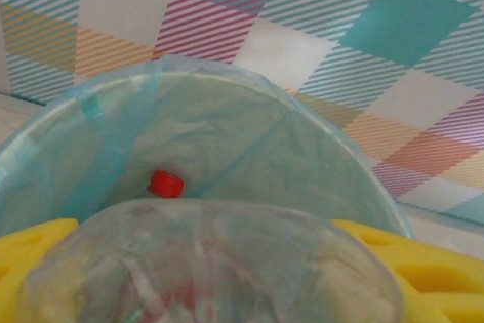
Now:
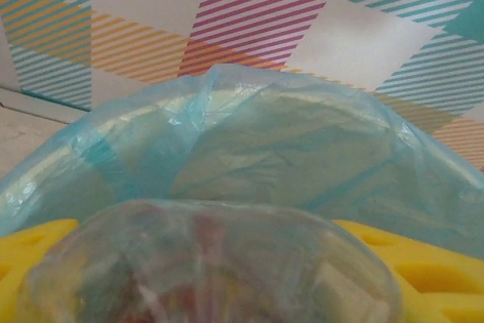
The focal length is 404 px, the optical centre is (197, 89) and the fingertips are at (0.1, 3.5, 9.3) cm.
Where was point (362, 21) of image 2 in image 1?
[280, 35]
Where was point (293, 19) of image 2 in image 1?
[232, 34]
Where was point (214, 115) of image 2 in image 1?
[164, 89]
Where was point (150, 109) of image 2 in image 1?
[123, 80]
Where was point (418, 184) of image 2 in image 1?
[299, 135]
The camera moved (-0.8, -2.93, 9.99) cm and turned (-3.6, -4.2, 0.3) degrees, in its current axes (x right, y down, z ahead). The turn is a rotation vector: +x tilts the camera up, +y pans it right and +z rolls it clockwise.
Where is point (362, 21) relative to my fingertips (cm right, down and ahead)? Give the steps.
Same point in image 1: (280, 35)
Lens distortion: small
With the camera's turn undone = (280, 35) rotated by (3.6, 4.2, -0.3) degrees = (312, 7)
Parallax in x = 312 - 362 = -50 px
Pixels from centre = 312 - 197 = 115 px
Depth = (focal length * move right - pixels from centre * move ahead) / parallax = (404 * (-0.8) - 115 * 9.99) / (-50) = (-323.2 - 1148.85) / (-50) = -1472.05 / (-50) = 29.4 cm
Right of the camera = (x - centre x) * depth / focal length = (362 - 197) * 29.4 / 404 = 12.0 cm
Down from the camera = (y - centre y) * depth / focal length = (21 - 89) * 29.4 / 404 = -4.9 cm
Offset = (right, down, depth) - fingertips = (12.0, -4.9, 29.4) - (0.1, 3.5, 9.3) = (11.9, -8.4, 20.1) cm
Between the fingers? no
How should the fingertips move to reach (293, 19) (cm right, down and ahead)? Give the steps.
Same point in image 1: (232, 34)
Lens distortion: small
With the camera's turn undone = (232, 34) rotated by (3.6, 4.2, -0.3) degrees = (262, 7)
Parallax in x = 262 - 293 = -31 px
Pixels from centre = 262 - 197 = 65 px
Depth = (focal length * move right - pixels from centre * move ahead) / parallax = (404 * (-0.8) - 65 * 9.99) / (-31) = (-323.2 - 649.35) / (-31) = -972.55 / (-31) = 31.4 cm
Right of the camera = (x - centre x) * depth / focal length = (293 - 197) * 31.4 / 404 = 7.5 cm
Down from the camera = (y - centre y) * depth / focal length = (19 - 89) * 31.4 / 404 = -5.4 cm
Offset = (right, down, depth) - fingertips = (7.5, -5.4, 31.4) - (0.1, 3.5, 9.3) = (7.4, -8.9, 22.1) cm
Between the fingers? no
